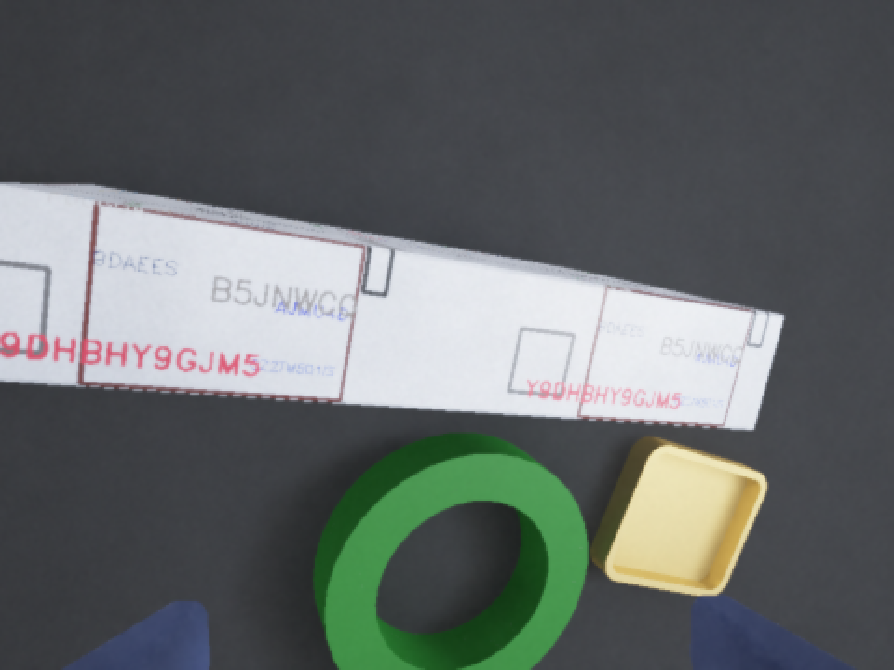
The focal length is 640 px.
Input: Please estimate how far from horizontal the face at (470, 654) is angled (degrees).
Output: approximately 89 deg
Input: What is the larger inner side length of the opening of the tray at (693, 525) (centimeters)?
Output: approximately 7.5 cm
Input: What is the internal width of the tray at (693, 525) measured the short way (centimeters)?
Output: approximately 6.2 cm
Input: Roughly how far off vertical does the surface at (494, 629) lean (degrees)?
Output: approximately 0 deg
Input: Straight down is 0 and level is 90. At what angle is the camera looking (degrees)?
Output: approximately 25 deg
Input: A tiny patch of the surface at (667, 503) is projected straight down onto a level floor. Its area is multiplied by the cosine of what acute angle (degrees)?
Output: approximately 0 deg
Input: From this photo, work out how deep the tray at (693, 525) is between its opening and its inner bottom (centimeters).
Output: approximately 0.9 cm
